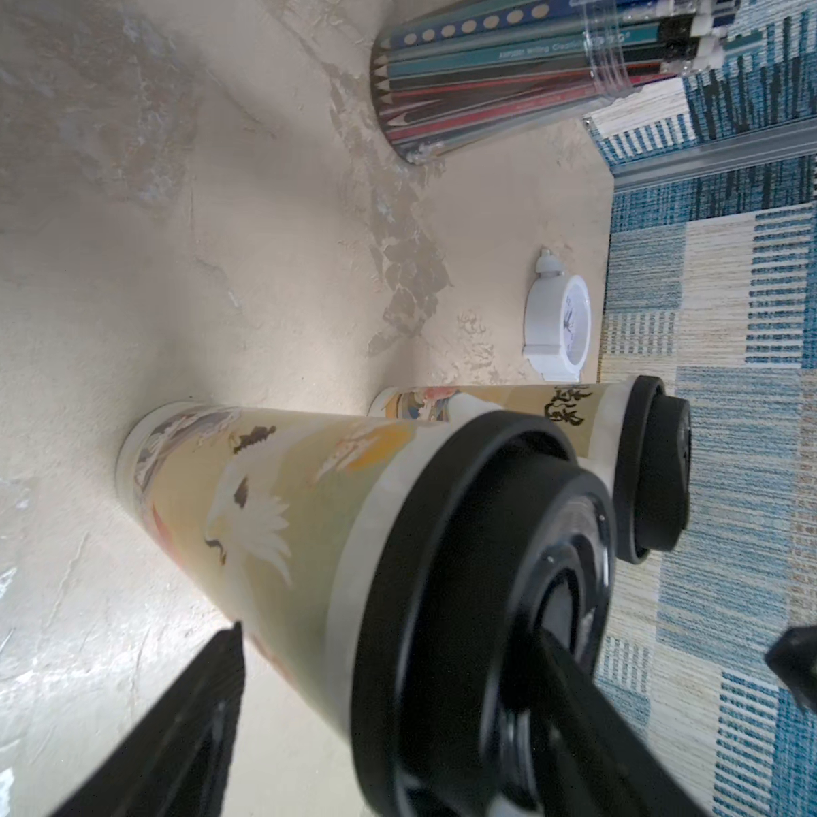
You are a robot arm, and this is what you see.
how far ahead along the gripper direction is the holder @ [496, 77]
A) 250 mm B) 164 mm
A
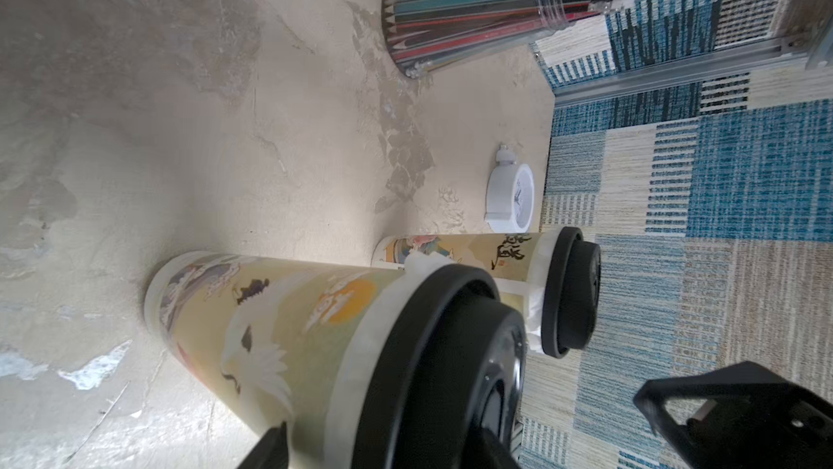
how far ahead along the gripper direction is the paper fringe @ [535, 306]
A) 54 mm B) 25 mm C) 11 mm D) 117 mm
D
